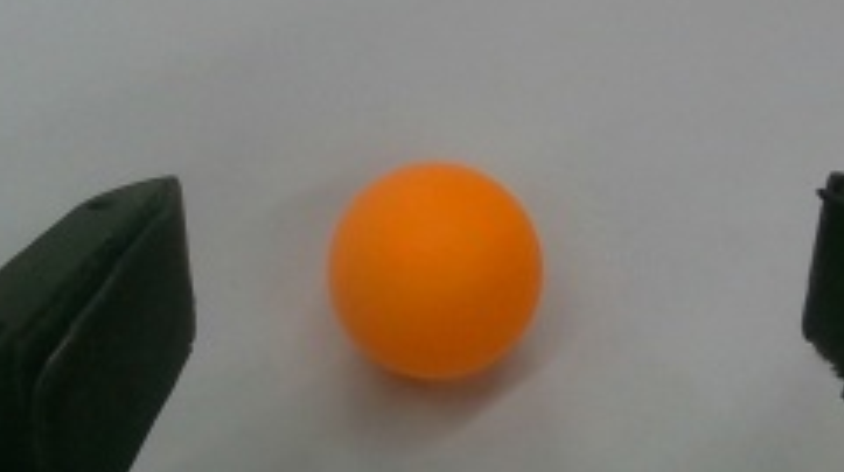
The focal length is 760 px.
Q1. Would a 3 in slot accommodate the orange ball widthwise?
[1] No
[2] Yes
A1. [2] Yes

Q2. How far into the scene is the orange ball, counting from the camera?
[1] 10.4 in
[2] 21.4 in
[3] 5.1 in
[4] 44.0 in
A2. [3] 5.1 in

